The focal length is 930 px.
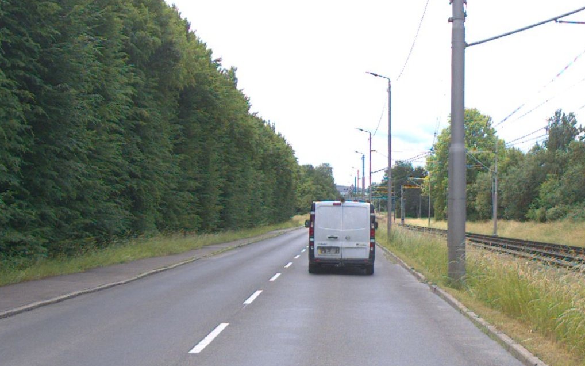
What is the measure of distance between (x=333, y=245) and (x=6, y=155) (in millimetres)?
8491

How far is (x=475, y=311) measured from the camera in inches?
587

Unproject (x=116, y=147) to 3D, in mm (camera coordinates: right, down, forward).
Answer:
(-6431, -1246, 34920)

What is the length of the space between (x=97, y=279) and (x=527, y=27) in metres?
12.4

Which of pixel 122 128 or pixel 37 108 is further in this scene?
pixel 122 128

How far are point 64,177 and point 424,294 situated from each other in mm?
14310

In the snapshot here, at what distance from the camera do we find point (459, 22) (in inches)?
854

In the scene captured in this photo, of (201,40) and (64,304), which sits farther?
(201,40)

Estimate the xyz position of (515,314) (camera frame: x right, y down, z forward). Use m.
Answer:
(3.37, 1.90, 13.79)

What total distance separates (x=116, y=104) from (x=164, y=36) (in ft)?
33.4

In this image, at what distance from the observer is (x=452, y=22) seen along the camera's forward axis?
21.9 metres

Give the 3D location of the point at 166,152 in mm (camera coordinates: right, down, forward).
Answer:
(-5708, -1303, 43023)

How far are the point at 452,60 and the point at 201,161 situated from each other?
38.7m

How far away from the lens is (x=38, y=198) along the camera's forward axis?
2725 centimetres

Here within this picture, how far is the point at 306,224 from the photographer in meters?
28.6

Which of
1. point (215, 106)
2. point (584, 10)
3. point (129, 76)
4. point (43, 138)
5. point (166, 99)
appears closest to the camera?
point (584, 10)

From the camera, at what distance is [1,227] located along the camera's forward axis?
1008 inches

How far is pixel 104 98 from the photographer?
29.2 m

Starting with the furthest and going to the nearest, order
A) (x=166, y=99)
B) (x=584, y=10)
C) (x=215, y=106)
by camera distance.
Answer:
(x=215, y=106), (x=166, y=99), (x=584, y=10)

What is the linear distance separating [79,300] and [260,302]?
4065mm

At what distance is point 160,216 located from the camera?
4608cm

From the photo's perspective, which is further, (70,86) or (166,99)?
(166,99)

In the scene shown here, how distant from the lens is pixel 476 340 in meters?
11.9
